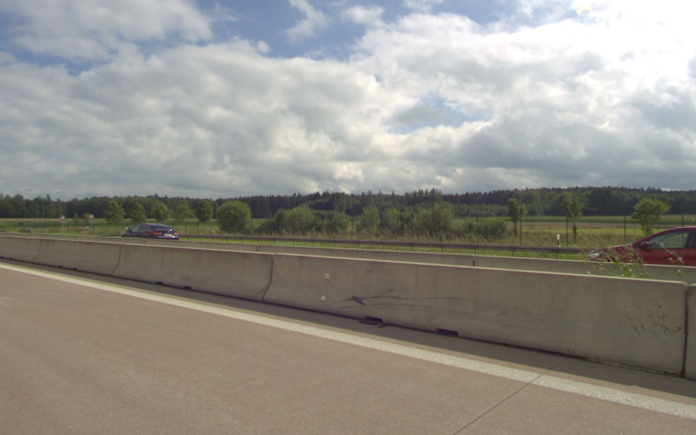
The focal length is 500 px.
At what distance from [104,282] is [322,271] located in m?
6.65

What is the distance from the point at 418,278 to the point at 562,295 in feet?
5.93

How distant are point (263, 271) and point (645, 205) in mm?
65806

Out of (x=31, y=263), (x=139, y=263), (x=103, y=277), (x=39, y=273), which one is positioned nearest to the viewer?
(x=139, y=263)

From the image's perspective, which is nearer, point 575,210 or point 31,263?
point 31,263

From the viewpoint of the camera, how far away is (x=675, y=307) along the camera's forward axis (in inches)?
185

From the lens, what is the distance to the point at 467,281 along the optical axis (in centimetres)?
609

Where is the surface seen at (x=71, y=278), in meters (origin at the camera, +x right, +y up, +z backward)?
(-6.94, -1.49, -12.47)

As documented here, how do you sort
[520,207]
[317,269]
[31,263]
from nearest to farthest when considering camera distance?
[317,269] < [31,263] < [520,207]

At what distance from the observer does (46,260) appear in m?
15.7

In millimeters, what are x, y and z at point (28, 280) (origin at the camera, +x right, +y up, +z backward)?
(-7848, -1506, -12190)

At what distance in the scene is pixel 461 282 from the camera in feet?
20.1

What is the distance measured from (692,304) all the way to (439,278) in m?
2.65

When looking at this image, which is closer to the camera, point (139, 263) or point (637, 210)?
point (139, 263)

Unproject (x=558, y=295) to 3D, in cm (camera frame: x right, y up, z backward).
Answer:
(227, -81, -538)

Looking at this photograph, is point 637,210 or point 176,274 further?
point 637,210

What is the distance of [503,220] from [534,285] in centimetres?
7297

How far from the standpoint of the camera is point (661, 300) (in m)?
4.74

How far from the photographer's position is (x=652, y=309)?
4786 millimetres

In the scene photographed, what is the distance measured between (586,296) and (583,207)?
2728 inches

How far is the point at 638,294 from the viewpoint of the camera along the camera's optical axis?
4898mm

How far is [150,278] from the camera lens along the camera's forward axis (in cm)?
1108

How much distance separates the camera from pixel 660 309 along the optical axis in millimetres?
4721
